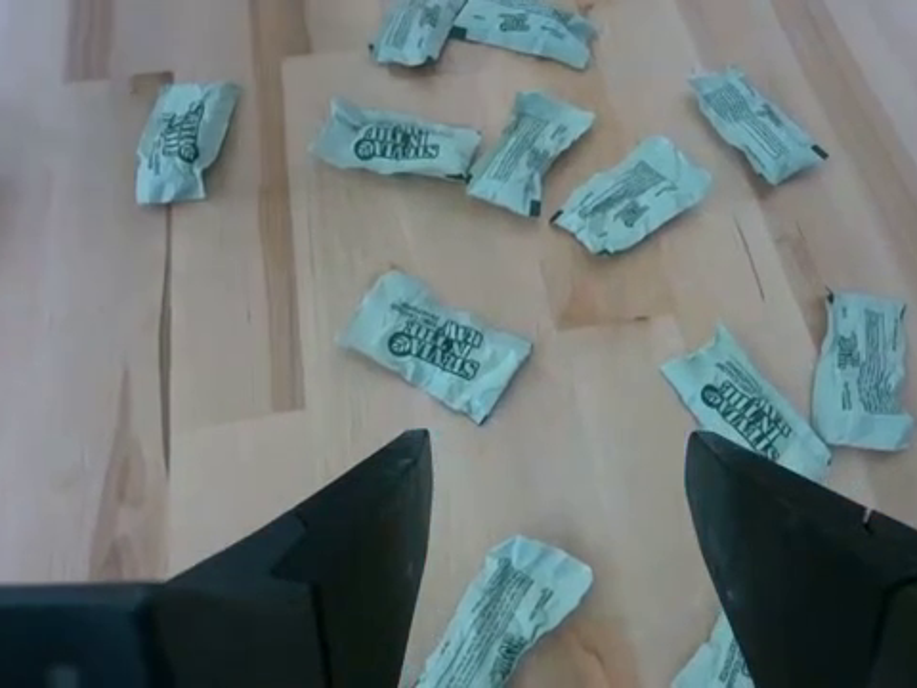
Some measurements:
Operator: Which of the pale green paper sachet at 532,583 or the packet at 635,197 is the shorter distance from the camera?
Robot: the pale green paper sachet
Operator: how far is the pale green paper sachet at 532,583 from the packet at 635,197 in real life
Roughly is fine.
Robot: 144 millimetres
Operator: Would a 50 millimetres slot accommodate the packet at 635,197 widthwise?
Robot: yep
